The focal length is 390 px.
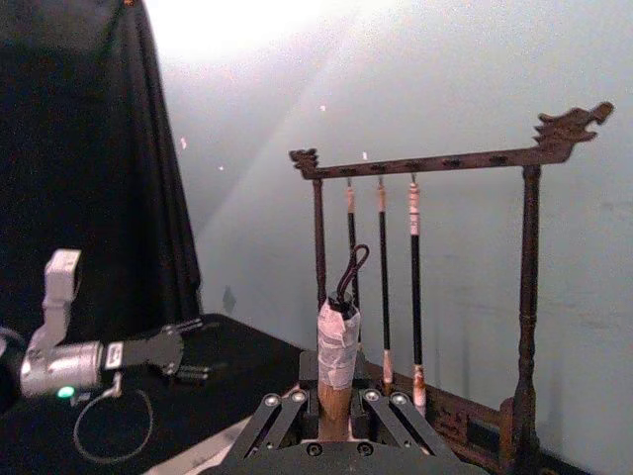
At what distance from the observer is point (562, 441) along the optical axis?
438mm

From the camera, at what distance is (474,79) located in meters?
0.442

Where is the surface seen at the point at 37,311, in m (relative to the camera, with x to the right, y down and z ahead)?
(-0.632, 0.167, 0.880)

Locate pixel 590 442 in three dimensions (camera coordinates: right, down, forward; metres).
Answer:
(0.298, 0.221, 0.416)

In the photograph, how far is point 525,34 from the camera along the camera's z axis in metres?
0.396

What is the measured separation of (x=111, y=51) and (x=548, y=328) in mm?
1118

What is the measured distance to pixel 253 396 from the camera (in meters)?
0.621

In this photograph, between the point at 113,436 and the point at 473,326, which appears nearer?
the point at 473,326

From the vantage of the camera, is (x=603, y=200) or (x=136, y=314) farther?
(x=136, y=314)

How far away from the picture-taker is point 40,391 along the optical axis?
0.435 m

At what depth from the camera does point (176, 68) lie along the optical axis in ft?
3.227

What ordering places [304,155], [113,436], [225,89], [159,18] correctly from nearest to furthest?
[304,155], [113,436], [225,89], [159,18]

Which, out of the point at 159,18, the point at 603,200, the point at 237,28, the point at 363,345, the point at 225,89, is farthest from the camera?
the point at 159,18

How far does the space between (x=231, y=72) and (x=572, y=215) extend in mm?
678

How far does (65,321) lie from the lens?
1.395 feet

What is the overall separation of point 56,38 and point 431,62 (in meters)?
0.900

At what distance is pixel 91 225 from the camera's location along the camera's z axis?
0.956 meters

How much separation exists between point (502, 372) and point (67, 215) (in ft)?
3.145

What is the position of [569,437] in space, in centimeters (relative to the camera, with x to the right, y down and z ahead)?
(28.5, 22.4, 43.2)

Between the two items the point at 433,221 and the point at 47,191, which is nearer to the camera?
the point at 433,221

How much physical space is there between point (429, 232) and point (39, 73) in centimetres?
93.7

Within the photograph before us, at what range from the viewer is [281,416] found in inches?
4.85

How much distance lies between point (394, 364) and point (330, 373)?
20.25 inches
